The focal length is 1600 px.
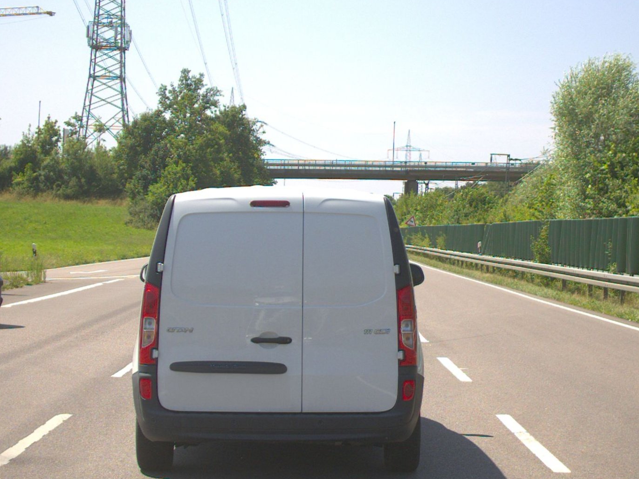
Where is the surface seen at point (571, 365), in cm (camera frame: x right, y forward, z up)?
(291, 1840, -145)

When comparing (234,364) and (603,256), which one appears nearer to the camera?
(234,364)

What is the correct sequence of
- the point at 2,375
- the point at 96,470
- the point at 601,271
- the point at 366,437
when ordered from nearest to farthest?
the point at 366,437, the point at 96,470, the point at 2,375, the point at 601,271

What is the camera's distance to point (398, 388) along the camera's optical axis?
30.1 feet

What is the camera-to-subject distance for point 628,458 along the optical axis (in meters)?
10.7

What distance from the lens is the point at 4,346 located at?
19.9 metres

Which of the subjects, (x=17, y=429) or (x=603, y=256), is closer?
(x=17, y=429)

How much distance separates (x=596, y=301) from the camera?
34030mm

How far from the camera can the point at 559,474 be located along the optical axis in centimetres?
990

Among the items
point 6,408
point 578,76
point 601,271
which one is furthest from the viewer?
point 578,76

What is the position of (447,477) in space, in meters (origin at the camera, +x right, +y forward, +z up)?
(0.79, 9.82, -1.46)

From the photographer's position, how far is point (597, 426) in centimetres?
1253

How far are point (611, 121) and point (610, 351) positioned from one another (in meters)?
30.8

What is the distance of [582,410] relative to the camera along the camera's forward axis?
13675 mm

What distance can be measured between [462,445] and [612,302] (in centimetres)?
2266

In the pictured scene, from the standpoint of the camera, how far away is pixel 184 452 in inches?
383

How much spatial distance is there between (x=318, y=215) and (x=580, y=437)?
3609 millimetres

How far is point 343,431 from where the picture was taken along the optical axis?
9080 mm

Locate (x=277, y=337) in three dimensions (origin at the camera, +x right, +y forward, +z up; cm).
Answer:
(-24, 914, -56)

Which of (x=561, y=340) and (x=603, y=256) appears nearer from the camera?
(x=561, y=340)

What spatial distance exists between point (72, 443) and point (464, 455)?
2749 mm

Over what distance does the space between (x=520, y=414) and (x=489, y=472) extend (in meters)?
3.24

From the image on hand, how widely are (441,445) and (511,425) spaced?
135 centimetres
